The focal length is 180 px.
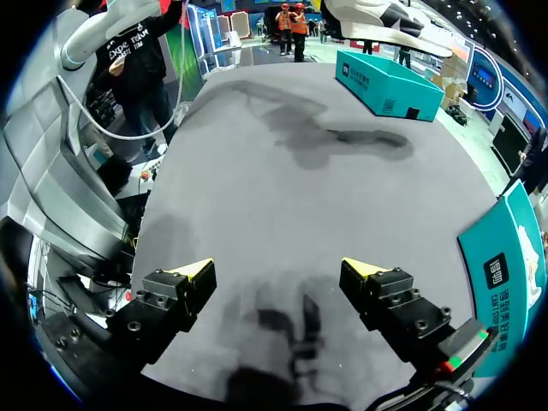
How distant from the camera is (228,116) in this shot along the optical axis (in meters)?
0.47

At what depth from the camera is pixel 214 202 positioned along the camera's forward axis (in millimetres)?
301

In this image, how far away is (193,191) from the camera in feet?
1.05

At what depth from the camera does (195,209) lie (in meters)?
0.30

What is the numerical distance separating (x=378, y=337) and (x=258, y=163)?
1.183 ft

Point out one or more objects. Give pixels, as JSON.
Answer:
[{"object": "held shoe", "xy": [380, 17]}]

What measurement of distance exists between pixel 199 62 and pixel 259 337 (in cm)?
502.3

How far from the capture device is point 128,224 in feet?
1.66

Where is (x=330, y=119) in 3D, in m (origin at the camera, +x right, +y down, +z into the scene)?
(0.137, -0.205, 0.435)

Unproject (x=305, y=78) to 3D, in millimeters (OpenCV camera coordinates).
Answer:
(116, -507, 650)

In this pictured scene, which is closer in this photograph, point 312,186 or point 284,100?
point 312,186

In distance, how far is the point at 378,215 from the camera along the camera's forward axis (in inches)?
10.55

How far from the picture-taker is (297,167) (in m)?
0.34

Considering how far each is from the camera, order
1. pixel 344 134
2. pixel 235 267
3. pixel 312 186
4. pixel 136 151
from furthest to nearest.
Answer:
1. pixel 136 151
2. pixel 344 134
3. pixel 312 186
4. pixel 235 267

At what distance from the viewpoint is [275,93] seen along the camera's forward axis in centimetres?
55.1

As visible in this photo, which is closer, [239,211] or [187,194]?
[239,211]

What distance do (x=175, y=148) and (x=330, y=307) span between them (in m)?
0.48

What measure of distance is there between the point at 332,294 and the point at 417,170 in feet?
1.08
